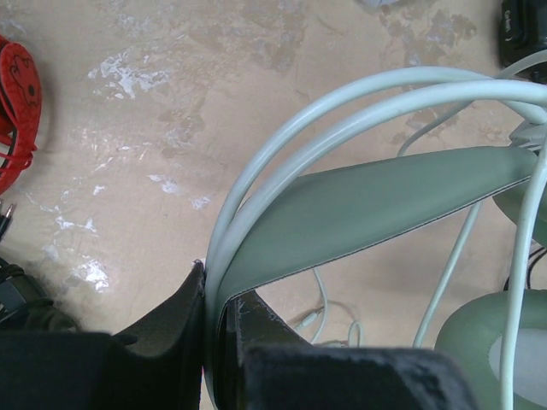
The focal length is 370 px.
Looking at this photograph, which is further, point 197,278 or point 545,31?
point 545,31

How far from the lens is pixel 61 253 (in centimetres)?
36.3

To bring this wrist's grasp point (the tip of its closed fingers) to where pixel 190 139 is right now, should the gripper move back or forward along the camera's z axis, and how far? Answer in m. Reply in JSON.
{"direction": "forward", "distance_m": 0.238}

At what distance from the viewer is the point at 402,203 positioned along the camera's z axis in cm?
11.4

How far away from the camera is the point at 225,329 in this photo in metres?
0.089

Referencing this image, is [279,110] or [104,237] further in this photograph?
[279,110]

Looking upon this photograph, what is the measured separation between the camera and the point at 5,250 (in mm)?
349

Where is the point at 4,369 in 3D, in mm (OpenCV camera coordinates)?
(-24, 15, 31)

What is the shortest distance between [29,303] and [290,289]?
26.8cm

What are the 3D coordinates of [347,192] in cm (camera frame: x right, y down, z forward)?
(2.3, -0.4, 11.9)

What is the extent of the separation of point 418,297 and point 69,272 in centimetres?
41.5

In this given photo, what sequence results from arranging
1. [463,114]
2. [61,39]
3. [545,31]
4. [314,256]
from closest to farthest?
[314,256], [61,39], [545,31], [463,114]

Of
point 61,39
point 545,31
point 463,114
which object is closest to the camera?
point 61,39

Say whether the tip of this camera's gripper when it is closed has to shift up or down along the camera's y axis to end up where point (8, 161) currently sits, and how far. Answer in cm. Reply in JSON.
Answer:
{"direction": "up", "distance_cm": 6.4}

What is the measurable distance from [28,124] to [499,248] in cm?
56.0

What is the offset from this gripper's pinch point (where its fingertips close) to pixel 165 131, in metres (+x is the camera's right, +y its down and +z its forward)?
(-0.094, -0.103, 0.231)

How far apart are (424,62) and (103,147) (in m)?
0.376

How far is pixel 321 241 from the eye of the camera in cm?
10.8

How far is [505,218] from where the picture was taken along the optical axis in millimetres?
498

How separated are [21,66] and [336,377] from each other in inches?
14.11

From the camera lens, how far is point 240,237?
0.109 metres

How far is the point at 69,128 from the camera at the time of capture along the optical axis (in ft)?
1.158

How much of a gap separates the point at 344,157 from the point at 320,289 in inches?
6.20

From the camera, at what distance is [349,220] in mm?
111

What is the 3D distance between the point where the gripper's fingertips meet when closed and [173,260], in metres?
0.265

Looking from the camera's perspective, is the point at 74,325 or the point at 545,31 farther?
the point at 545,31

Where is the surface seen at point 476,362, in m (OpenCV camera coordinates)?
(0.096, 0.075, 0.181)
